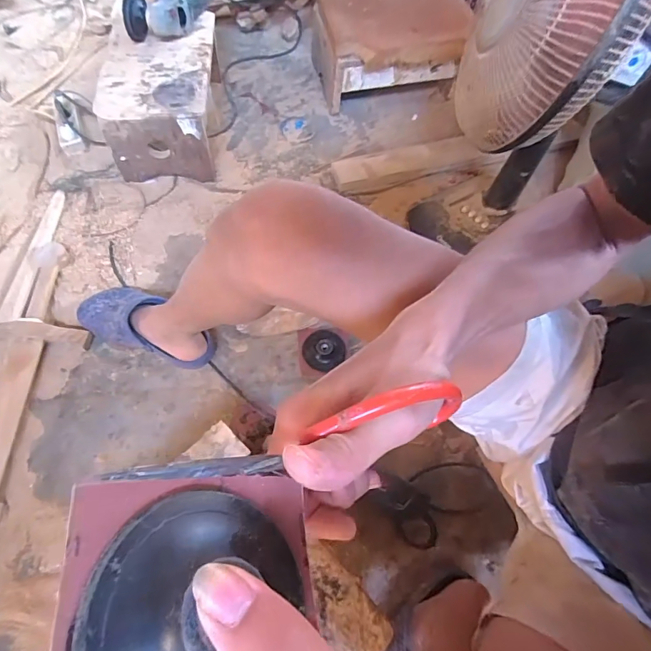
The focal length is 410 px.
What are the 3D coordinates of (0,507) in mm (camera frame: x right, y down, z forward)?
(-537, 301, 624)

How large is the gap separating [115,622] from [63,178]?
3.502 feet

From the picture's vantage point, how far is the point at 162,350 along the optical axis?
2.420 ft

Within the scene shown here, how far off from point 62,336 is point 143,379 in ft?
0.562

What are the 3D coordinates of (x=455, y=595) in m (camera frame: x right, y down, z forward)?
(0.165, 0.356, 0.566)

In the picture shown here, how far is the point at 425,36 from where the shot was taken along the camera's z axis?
98.5 centimetres

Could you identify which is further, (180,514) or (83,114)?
(83,114)

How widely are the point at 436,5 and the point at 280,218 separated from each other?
41.96 inches

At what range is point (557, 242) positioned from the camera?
1.119 ft

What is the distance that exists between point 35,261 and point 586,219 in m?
0.934

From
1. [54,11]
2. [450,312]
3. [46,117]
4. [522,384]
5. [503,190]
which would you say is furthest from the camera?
[54,11]

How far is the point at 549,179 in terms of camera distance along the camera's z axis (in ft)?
3.423

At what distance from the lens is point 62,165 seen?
960 millimetres

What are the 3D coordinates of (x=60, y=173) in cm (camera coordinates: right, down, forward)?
(-64.8, -36.7, 94.0)

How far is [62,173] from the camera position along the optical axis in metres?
0.944

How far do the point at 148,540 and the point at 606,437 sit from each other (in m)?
0.383

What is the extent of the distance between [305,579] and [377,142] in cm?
108.5

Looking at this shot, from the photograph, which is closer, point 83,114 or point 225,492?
point 225,492

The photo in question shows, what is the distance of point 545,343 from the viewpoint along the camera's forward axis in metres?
0.402

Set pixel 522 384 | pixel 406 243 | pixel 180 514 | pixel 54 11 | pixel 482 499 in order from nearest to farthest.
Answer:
pixel 180 514
pixel 406 243
pixel 522 384
pixel 482 499
pixel 54 11

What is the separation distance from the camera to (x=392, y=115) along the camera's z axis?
1.140 meters

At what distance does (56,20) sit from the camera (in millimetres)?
1247
